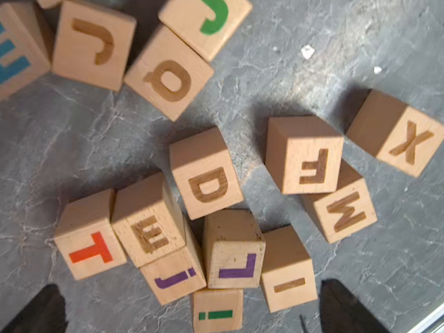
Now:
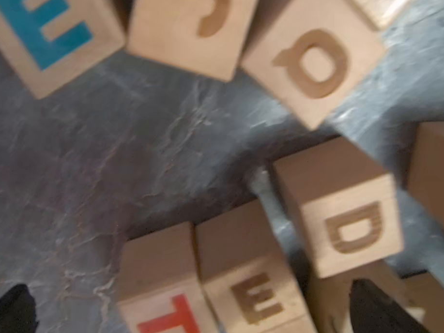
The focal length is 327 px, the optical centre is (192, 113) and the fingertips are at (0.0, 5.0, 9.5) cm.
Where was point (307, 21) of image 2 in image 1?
[161, 55]
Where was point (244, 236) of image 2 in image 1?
[144, 194]
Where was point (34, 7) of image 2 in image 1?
out of view
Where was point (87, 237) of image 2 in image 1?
[38, 200]
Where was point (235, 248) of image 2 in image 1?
[136, 201]
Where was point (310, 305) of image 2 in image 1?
[198, 245]
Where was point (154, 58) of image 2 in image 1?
[70, 77]
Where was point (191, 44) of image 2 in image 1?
[92, 69]
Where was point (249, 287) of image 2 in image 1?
[143, 226]
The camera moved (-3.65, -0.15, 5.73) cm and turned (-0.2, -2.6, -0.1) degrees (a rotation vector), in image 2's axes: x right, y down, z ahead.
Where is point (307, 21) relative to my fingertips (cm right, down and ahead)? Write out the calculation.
Match in image 1: (161, 55)
Lens distortion: small
With the camera's turn undone = (161, 55) rotated by (0.2, 2.6, 0.1) degrees = (176, 54)
Shift in x = 176 - 307 = -131 px
Pixels from centre = 176 - 192 = -16 px
Depth = (focal length · move right - pixels from centre · move ahead) / shift = (327 · (-3.65) - (-16) · 5.73) / (-131) = (-1193.55 - (-91.68)) / (-131) = -1101.87 / (-131) = 8.4 cm
Right of the camera ≈ 3.0 cm
Down from the camera ≈ -2.2 cm
Offset = (right, down, depth) - fingertips = (3.0, -2.2, 8.4) - (0.0, 5.0, 9.5) = (3.0, -7.2, -1.1) cm
Would closing now pinch that exact spot? no
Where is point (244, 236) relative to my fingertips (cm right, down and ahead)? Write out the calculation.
Match in image 1: (144, 194)
Lens distortion: small
With the camera's turn undone = (144, 194) rotated by (0.2, 2.6, 0.1) degrees = (159, 192)
Shift in x = 159 - 244 = -85 px
Pixels from centre = 159 - 192 = -33 px
Depth = (focal length · move right - pixels from centre · move ahead) / shift = (327 · (-3.65) - (-33) · 5.73) / (-85) = (-1193.55 - (-189.09)) / (-85) = -1004.46 / (-85) = 11.8 cm
Right of the camera ≈ 1.9 cm
Down from the camera ≈ 4.2 cm
Offset = (right, down, depth) - fingertips = (1.9, 4.2, 11.8) - (0.0, 5.0, 9.5) = (1.9, -0.8, 2.3) cm
Would closing now pinch that exact spot? no
